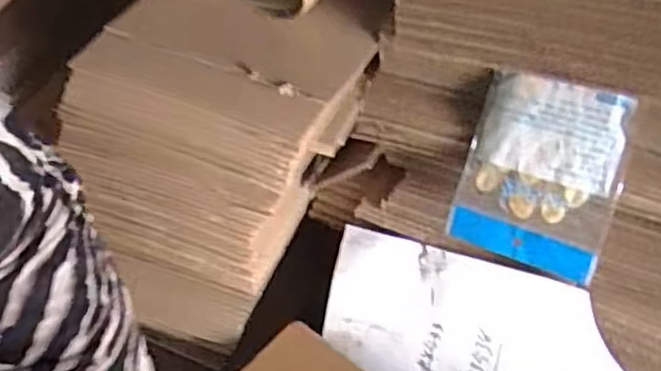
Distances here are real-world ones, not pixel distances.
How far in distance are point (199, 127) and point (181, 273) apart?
7.46 inches

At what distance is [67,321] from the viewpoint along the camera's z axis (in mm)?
346

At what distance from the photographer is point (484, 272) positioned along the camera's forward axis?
71.6 cm

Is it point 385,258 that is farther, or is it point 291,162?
point 385,258

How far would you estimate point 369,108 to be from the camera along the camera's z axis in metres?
0.726

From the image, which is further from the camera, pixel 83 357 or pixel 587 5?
pixel 587 5

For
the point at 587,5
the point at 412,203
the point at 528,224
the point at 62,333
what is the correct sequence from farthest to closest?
the point at 412,203 > the point at 528,224 > the point at 587,5 > the point at 62,333

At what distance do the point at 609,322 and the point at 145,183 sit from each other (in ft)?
1.655

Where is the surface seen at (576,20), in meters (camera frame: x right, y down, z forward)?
(0.209, -0.140, 0.584)

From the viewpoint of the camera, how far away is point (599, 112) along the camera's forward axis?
606 mm

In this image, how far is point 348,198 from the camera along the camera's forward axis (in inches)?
32.55

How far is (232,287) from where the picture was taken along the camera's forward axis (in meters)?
0.755

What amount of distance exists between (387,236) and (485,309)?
130 millimetres

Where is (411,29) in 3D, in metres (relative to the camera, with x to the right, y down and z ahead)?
(0.078, -0.150, 0.664)

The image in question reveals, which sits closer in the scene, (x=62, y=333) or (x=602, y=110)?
(x=62, y=333)

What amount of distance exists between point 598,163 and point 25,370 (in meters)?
0.486

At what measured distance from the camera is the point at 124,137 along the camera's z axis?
735 mm

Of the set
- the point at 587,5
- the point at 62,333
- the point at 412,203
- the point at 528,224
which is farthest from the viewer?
the point at 412,203

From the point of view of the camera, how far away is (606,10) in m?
0.569

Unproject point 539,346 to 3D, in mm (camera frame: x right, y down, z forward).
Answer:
(212, 164, 697)

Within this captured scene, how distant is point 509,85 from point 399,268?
0.774ft

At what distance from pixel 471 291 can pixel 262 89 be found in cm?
30.1

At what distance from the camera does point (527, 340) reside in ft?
2.301
